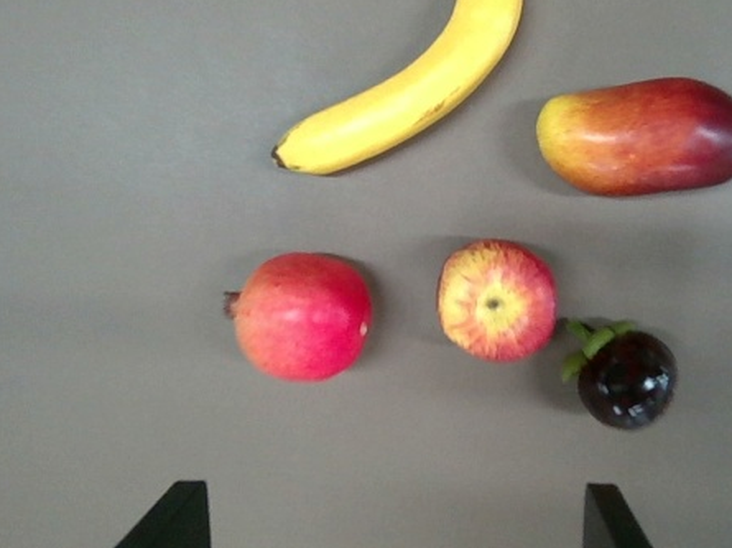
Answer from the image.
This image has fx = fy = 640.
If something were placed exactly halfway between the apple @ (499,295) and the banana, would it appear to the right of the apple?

No.

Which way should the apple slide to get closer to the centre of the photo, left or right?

Left.

